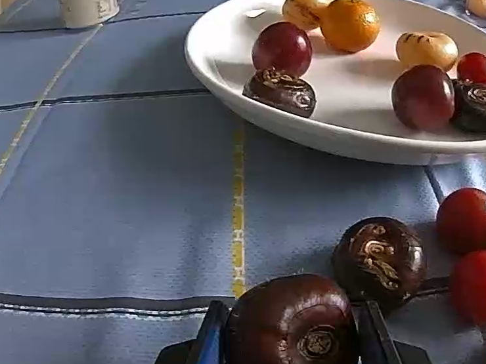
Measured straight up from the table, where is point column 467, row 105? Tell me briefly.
Its height is 1.1 in.
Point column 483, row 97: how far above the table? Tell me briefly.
Its height is 1.2 in.
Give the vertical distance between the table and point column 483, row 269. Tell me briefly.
Its height is 0.9 in.
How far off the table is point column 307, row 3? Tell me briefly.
It's 1.5 in up.
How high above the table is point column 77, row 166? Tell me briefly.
It's 0.0 in up.
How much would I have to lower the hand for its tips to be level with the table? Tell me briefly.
I'd estimate 1.1 in.
